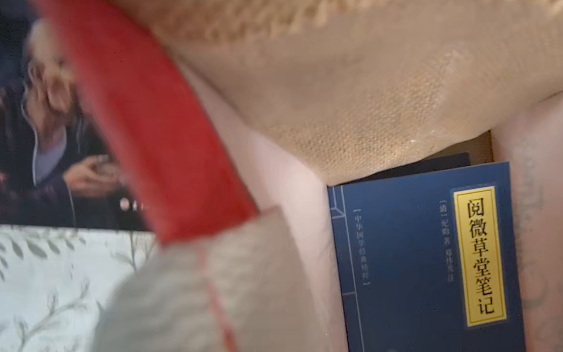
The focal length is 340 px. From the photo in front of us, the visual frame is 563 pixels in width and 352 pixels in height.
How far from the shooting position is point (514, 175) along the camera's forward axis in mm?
160

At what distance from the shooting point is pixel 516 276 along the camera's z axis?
161 mm

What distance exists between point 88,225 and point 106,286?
0.139 ft

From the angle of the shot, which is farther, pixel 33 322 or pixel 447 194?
pixel 33 322

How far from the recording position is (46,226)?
23.3 cm

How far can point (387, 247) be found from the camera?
0.565ft

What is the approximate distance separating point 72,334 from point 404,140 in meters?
0.243

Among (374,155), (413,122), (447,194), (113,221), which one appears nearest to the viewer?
(413,122)

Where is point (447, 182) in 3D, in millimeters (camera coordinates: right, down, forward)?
(88, 3, 167)

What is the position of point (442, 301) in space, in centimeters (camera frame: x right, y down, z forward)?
(8.8, 6.4, 16.8)

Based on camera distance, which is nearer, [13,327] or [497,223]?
[497,223]

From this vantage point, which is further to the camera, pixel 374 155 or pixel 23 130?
pixel 23 130

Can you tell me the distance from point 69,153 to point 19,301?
9.6 cm

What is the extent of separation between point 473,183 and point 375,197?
0.174 ft

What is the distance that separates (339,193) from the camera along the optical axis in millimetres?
176

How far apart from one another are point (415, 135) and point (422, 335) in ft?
0.355

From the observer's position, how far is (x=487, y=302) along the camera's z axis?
16.4cm

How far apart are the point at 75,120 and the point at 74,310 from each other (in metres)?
0.114

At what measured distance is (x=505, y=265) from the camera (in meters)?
0.162

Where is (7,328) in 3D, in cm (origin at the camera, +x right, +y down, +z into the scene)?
(-16.9, 9.2, 24.6)

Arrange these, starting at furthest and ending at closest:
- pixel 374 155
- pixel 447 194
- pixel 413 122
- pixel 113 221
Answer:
pixel 113 221, pixel 447 194, pixel 374 155, pixel 413 122

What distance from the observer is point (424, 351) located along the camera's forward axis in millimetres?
169

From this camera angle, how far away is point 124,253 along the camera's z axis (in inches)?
9.79
